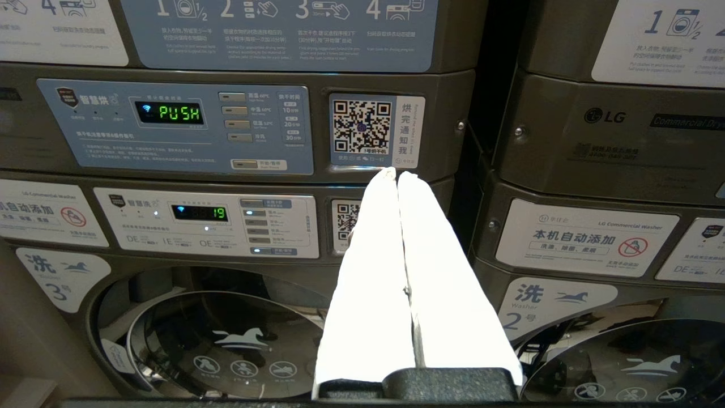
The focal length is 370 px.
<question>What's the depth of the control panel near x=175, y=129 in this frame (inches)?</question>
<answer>About 15.8 in.</answer>
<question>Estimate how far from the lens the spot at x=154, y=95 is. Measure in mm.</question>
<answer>About 379 mm.</answer>
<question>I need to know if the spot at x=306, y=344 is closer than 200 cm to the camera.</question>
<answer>Yes.</answer>
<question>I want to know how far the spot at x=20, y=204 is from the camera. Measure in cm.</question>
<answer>About 49.8 cm.</answer>
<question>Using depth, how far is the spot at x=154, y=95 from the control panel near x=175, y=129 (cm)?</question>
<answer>About 3.9 cm.</answer>
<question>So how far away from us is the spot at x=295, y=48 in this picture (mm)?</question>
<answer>About 350 mm.</answer>
